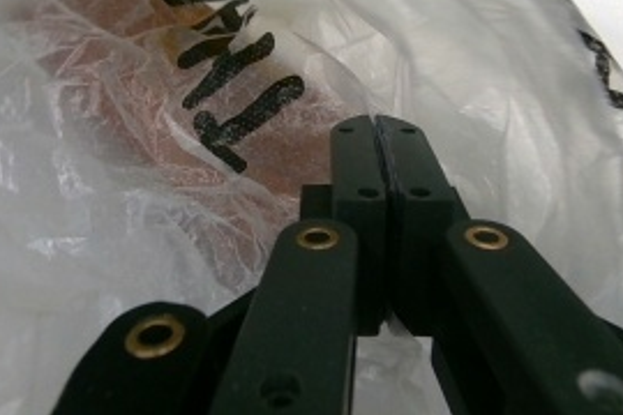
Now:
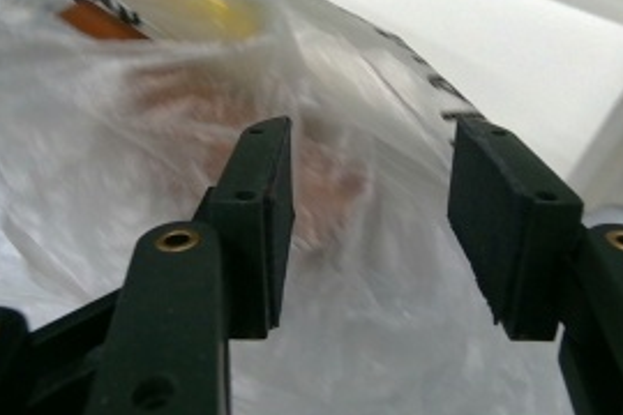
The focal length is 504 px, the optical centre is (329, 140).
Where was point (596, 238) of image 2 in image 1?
on the gripper
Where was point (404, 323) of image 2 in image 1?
out of view
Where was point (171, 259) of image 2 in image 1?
on the gripper
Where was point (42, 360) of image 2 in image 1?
on the gripper
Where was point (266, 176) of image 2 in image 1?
on the gripper
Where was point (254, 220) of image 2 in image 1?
on the gripper
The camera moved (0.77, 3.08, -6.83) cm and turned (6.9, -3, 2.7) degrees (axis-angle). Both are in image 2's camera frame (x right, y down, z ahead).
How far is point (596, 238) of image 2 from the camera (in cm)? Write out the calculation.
In image 1: it moves with the camera, so can't triangulate
Depth ≈ 7.0 cm
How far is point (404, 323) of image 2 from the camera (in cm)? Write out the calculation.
In image 1: out of view, so can't triangulate
Depth ≈ 18.0 cm
